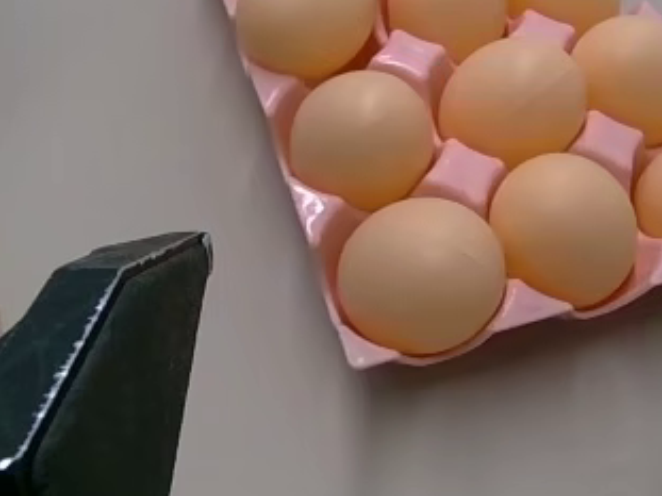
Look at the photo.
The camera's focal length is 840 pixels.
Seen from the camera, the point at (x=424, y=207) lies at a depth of 21.0 cm.
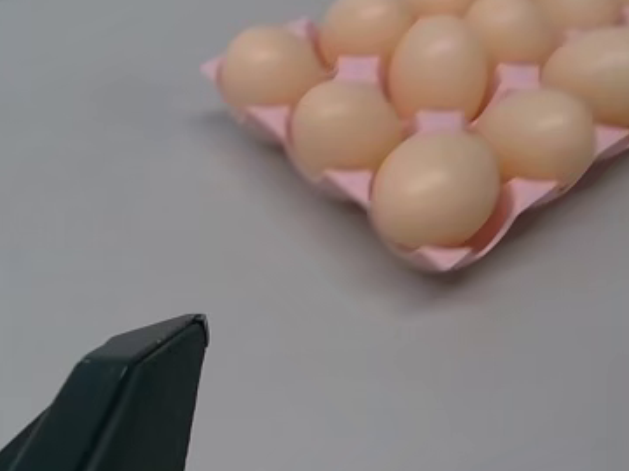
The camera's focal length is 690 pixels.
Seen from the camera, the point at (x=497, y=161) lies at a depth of 22.9 cm.
